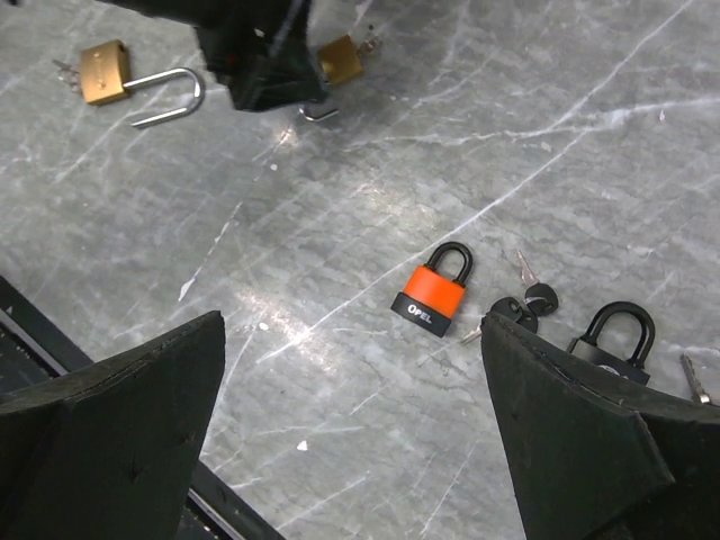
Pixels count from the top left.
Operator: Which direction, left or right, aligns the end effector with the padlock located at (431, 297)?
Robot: Right
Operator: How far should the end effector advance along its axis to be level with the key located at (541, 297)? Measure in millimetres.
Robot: About 115 mm
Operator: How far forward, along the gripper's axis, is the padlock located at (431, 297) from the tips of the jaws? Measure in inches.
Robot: About 4.6 in
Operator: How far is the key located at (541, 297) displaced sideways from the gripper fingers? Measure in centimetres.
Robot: 13.5 cm right
